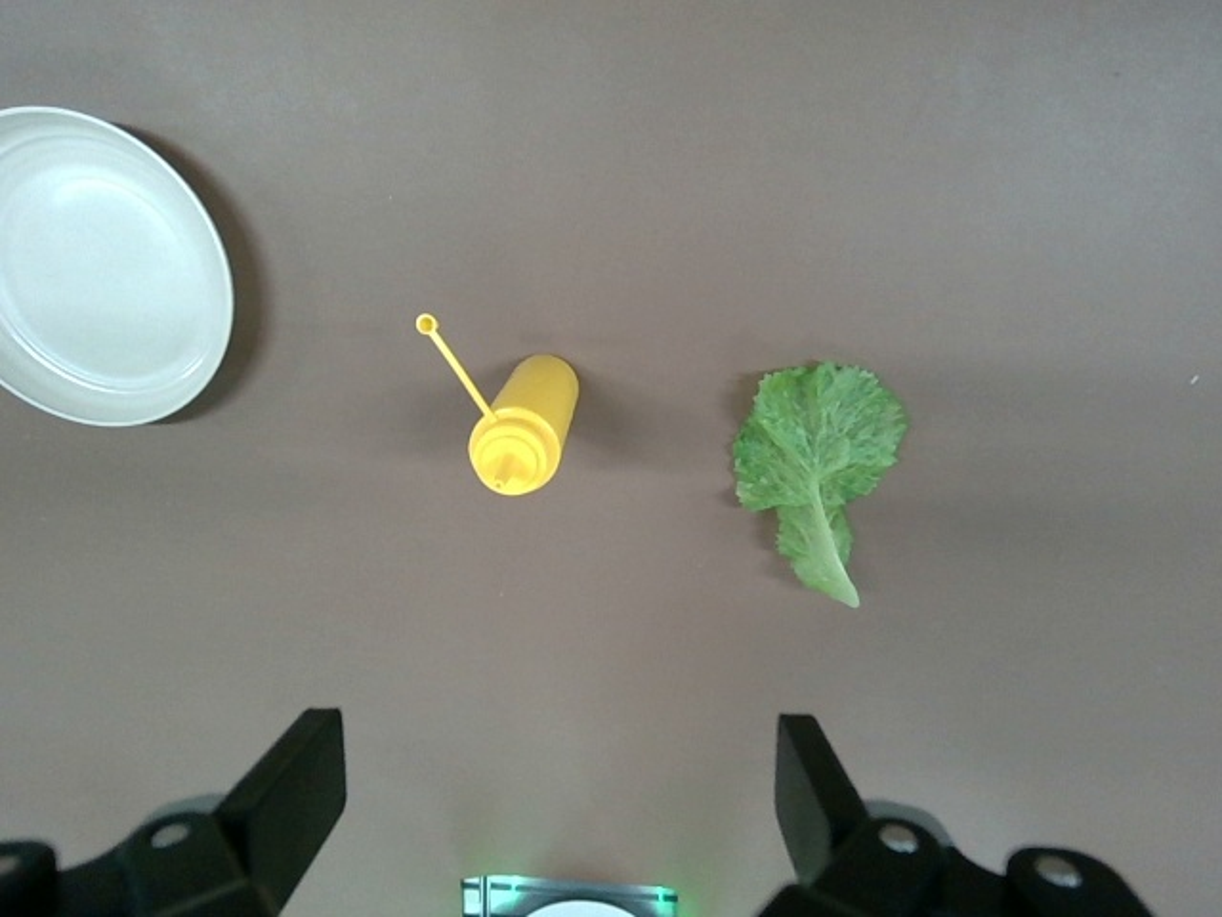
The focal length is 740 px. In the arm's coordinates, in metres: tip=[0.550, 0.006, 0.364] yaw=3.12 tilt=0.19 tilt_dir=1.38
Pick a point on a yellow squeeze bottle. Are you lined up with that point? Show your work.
Yellow squeeze bottle: pixel (516, 447)
Going straight down, the gripper lands at: (611, 387)
Error right in the image: about -0.043 m
Error up in the image: about 0.002 m
Image right, in the arm's axes = (cos(yaw), sin(yaw)) = (cos(3.12), sin(3.12)) = (-1.000, 0.022)
Image up, in the arm's axes = (-sin(yaw), cos(yaw)) = (-0.022, -1.000)
Move = error right * image right + error up * image up = -0.043 * (-1.000, 0.022) + 0.002 * (-0.022, -1.000) = (0.043, -0.003) m
New position = tip + move = (0.550, 0.006) + (0.043, -0.003) = (0.593, 0.003) m
Length of the move = sqrt(0.043^2 + (-0.003)^2) = 0.043 m
Lined up (within 0.02 m)? 0.043 >= 0.02, so no
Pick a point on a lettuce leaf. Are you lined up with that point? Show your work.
Lettuce leaf: pixel (816, 444)
Going straight down, the gripper lands at: (611, 387)
Error right in the image: about 0.139 m
Error up in the image: about -0.036 m
Image right, in the arm's axes = (cos(yaw), sin(yaw)) = (cos(3.12), sin(3.12)) = (-1.000, 0.022)
Image up, in the arm's axes = (-sin(yaw), cos(yaw)) = (-0.022, -1.000)
Move = error right * image right + error up * image up = 0.139 * (-1.000, 0.022) + (-0.036) * (-0.022, -1.000) = (-0.138, 0.039) m
New position = tip + move = (0.550, 0.006) + (-0.138, 0.039) = (0.412, 0.045) m
Length of the move = sqrt((-0.138)^2 + 0.039^2) = 0.143 m
Lined up (within 0.02 m)? 0.143 >= 0.02, so no
